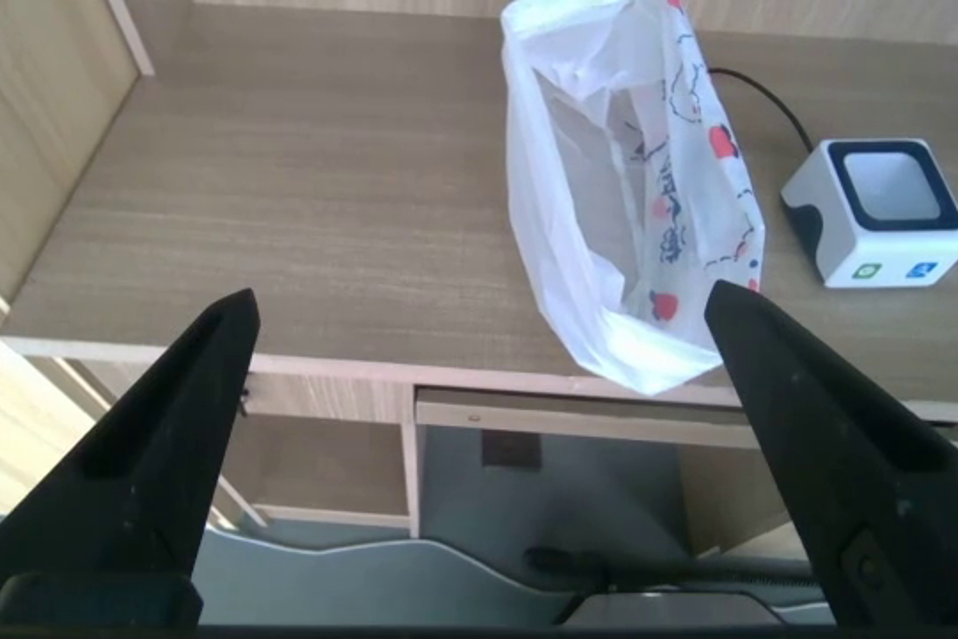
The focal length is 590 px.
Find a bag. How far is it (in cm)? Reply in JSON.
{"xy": [637, 196], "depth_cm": 52.4}
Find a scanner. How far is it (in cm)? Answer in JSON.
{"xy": [879, 205], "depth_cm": 45.5}
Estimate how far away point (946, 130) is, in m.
0.598
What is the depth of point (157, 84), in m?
0.602
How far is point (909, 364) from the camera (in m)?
0.445
